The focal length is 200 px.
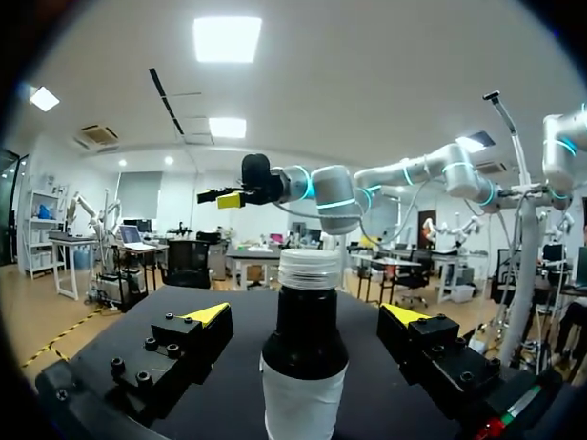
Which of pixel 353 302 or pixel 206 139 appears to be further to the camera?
pixel 206 139

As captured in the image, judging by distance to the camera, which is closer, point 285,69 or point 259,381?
point 259,381

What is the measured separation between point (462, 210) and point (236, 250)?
4988mm

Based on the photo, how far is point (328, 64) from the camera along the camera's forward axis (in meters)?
1.23

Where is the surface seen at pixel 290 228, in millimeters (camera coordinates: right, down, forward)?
(-61, 150, 3731)

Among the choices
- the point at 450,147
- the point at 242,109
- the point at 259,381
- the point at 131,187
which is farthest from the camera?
the point at 131,187

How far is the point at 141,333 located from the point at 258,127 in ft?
7.86

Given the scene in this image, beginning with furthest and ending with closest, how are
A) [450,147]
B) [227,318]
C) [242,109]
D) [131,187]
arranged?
[131,187] → [242,109] → [450,147] → [227,318]

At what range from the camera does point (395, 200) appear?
4645 millimetres

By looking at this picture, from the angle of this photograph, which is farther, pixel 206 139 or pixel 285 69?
pixel 206 139

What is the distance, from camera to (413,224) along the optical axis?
4.92 metres

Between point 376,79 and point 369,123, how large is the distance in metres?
0.74

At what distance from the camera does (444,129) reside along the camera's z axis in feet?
5.79

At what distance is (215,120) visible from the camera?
1.98 meters

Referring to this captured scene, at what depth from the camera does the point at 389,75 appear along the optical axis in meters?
1.23

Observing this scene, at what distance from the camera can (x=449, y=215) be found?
4.00 metres

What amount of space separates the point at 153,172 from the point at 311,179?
3.73 meters

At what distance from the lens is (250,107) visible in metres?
1.83

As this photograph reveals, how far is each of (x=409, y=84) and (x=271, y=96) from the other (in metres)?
1.29

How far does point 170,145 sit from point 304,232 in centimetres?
294.0

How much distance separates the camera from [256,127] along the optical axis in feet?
7.34

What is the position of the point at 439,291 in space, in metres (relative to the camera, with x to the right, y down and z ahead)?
(2.696, 1.303, 2.838)

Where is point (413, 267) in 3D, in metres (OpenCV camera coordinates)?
(1.938, 0.751, 2.806)
